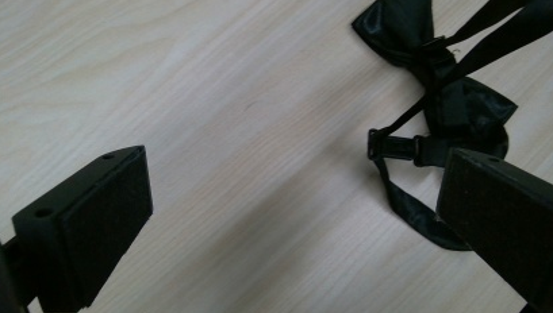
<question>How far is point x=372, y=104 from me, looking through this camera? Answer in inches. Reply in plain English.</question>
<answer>The depth of point x=372, y=104 is 6.8in.</answer>
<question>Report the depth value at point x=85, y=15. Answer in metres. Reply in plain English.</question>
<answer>The z-distance from the camera to point x=85, y=15 is 0.166m.</answer>
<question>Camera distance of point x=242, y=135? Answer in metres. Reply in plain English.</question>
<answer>Along the camera's viewing axis, point x=242, y=135 is 0.161m out.</answer>
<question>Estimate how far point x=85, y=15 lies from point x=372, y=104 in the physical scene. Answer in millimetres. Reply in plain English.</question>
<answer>From point x=372, y=104 to point x=85, y=15 it is 173mm.</answer>
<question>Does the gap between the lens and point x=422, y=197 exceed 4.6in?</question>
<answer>Yes</answer>
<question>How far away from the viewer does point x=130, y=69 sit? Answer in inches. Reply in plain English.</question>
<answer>The camera is separated from point x=130, y=69 by 6.4in.</answer>
